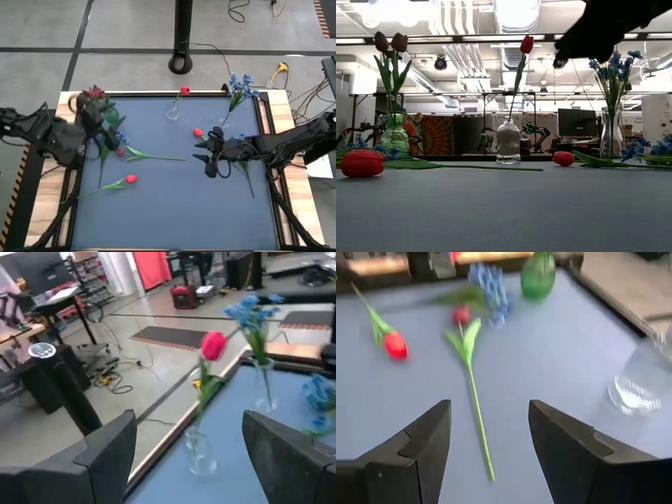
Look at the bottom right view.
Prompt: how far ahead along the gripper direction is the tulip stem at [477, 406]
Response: Roughly 19.7cm.

